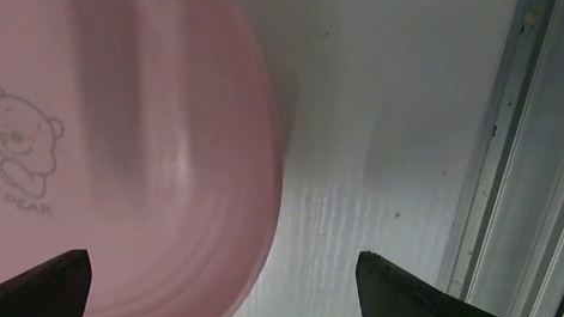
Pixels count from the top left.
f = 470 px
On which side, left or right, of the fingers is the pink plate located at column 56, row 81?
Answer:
To grasp the pink plate located at column 56, row 81, the jaws have to slide left.
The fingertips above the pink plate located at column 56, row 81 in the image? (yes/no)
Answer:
No.
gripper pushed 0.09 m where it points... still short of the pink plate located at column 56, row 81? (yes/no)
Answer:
no
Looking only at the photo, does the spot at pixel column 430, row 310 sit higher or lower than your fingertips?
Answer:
The spot at pixel column 430, row 310 is lower in the photo.
